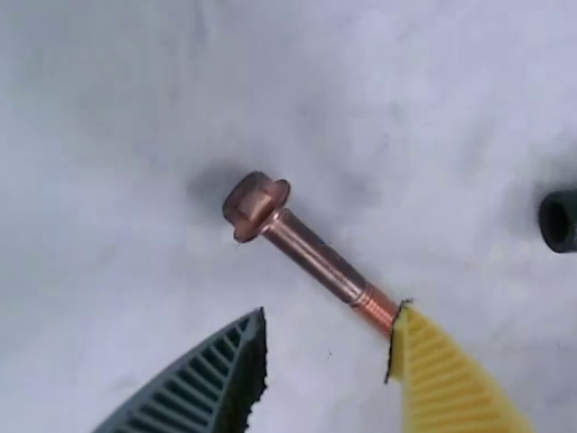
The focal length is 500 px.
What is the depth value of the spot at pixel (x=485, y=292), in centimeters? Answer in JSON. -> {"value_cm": 17}
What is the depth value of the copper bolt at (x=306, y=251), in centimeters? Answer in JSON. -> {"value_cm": 15}
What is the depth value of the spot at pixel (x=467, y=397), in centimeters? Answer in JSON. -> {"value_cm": 9}
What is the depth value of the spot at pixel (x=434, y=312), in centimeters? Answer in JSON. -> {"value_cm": 17}
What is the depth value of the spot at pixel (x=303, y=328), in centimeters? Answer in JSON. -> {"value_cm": 17}
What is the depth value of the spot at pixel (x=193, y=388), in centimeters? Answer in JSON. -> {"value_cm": 10}
